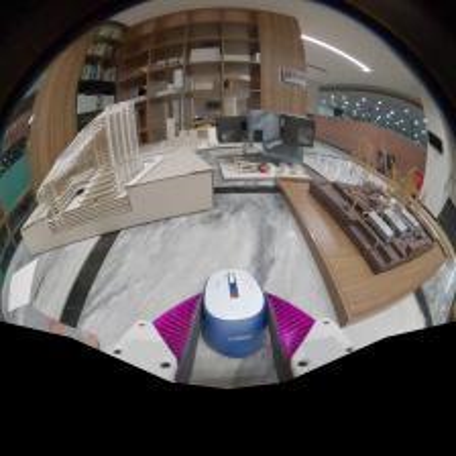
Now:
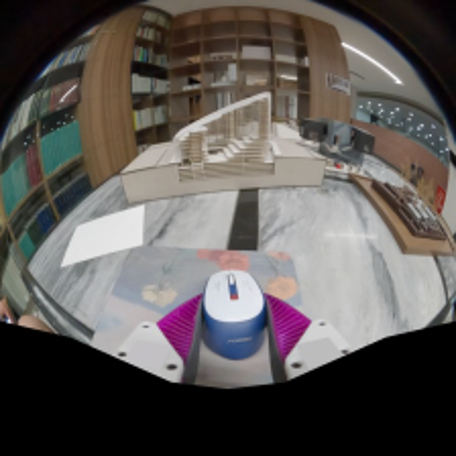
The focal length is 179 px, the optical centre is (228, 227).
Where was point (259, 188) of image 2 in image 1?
[122, 229]
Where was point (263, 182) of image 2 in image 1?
[123, 221]
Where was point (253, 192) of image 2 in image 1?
[113, 236]
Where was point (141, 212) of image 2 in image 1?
[33, 267]
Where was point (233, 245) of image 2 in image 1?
[64, 316]
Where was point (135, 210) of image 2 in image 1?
[31, 265]
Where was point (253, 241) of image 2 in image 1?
[76, 314]
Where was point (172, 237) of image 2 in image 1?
[39, 298]
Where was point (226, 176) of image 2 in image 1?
[83, 222]
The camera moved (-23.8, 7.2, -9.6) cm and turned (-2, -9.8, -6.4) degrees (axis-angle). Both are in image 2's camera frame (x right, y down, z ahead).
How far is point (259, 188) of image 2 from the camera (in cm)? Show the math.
Same point in image 1: (122, 229)
Lens distortion: too large to triangulate
Depth: about 44.9 cm
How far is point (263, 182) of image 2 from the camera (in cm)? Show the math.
Same point in image 1: (123, 221)
Lens distortion: too large to triangulate
Depth: about 43.7 cm
